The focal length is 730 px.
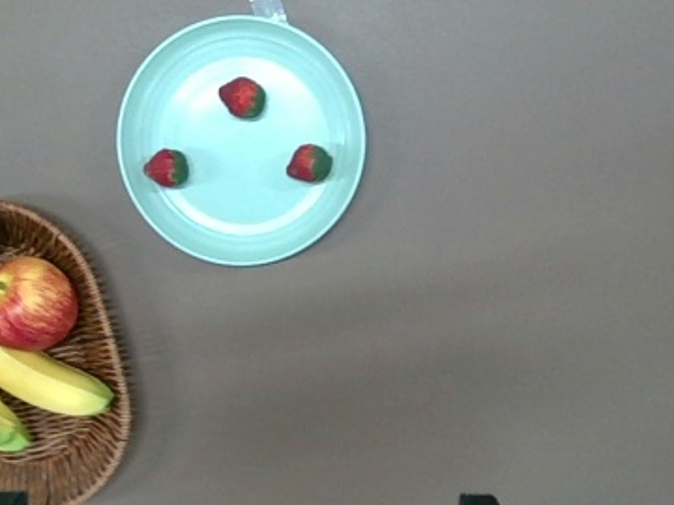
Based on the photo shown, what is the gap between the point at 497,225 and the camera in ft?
2.004

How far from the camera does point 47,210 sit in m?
0.600

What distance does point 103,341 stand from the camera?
0.597m

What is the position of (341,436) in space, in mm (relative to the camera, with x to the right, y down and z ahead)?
(3, 160, 637)

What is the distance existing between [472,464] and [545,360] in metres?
0.111

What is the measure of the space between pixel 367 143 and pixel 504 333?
199 mm

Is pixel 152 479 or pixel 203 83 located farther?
pixel 152 479

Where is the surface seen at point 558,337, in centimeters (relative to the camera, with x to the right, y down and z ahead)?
(18.7, 7.2, 62.7)

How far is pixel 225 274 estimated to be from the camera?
0.613 m

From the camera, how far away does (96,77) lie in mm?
584

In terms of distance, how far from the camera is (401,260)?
61.4 cm

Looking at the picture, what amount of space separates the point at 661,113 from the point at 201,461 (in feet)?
1.594

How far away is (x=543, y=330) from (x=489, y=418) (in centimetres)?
8.9

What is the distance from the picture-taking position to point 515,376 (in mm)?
631

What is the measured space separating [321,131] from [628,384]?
13.30 inches

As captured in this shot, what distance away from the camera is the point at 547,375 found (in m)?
0.632

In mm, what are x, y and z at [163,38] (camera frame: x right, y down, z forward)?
(-142, -175, 580)

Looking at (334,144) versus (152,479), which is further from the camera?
(152,479)

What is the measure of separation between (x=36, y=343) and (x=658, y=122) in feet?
1.732

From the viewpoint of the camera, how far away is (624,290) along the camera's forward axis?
0.622 meters

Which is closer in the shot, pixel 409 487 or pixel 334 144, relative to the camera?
pixel 334 144
